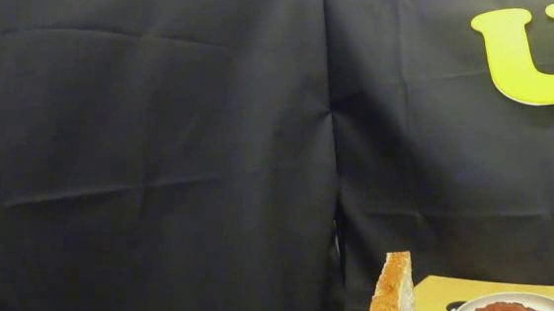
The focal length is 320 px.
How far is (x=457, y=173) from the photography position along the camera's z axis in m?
0.625

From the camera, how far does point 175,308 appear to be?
56.3cm

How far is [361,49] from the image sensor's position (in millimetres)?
841

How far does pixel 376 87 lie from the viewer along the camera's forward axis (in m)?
0.799

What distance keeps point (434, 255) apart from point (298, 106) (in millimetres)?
549

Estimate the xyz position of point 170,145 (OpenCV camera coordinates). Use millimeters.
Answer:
(-221, -27, 620)

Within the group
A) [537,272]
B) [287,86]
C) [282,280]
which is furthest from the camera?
[287,86]

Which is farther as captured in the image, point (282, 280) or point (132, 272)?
point (282, 280)

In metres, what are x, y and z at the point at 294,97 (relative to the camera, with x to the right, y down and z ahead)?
(0.040, -0.173, 0.822)

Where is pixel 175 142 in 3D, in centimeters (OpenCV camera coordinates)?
(-21.2, -3.3, 62.8)

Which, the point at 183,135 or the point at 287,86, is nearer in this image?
the point at 183,135

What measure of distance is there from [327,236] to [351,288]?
0.691ft

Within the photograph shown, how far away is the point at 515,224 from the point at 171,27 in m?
0.919

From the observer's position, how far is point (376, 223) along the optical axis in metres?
0.777

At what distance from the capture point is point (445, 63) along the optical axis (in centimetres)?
66.4

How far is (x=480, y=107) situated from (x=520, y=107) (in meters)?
0.095

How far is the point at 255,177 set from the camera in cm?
72.0

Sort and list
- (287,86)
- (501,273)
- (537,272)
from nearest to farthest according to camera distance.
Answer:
(537,272), (501,273), (287,86)

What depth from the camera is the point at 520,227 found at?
50.5cm

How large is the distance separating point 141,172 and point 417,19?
2.564 feet

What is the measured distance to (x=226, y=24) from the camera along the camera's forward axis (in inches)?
28.80

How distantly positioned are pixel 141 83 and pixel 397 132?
2.014 feet

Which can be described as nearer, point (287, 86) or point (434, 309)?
point (434, 309)
